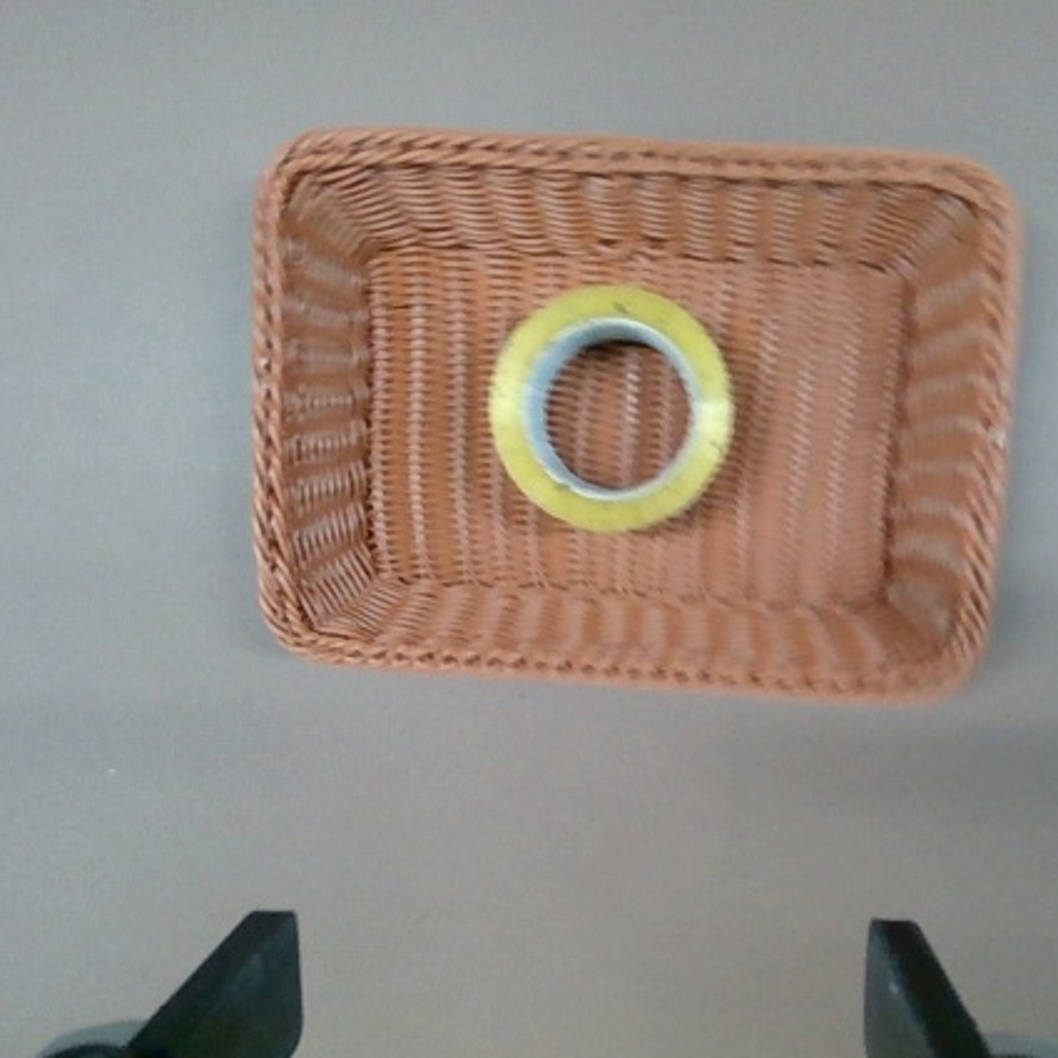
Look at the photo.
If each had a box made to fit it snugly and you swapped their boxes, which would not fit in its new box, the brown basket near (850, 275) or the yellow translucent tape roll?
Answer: The brown basket
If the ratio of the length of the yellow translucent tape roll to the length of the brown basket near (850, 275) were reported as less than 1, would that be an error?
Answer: No
